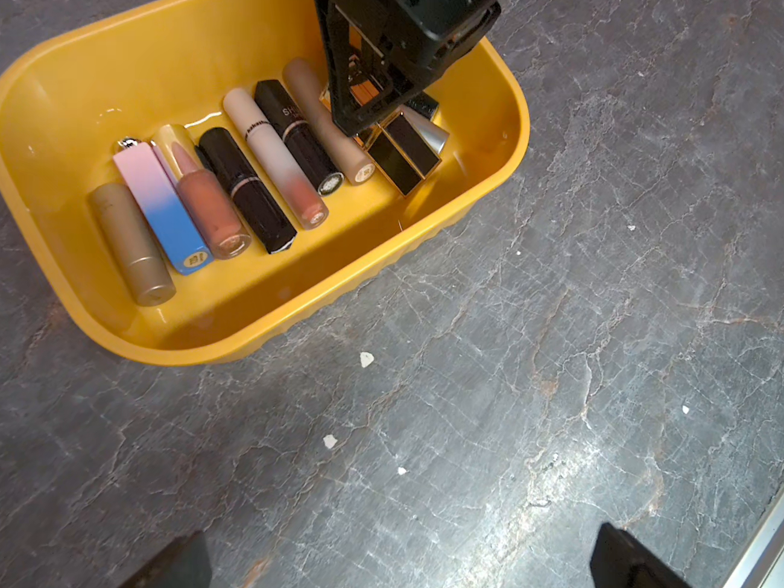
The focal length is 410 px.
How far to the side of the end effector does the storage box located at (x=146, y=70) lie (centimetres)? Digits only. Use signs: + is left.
+13.8
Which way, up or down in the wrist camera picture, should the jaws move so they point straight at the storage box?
up
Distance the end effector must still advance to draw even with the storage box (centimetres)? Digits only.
19.1
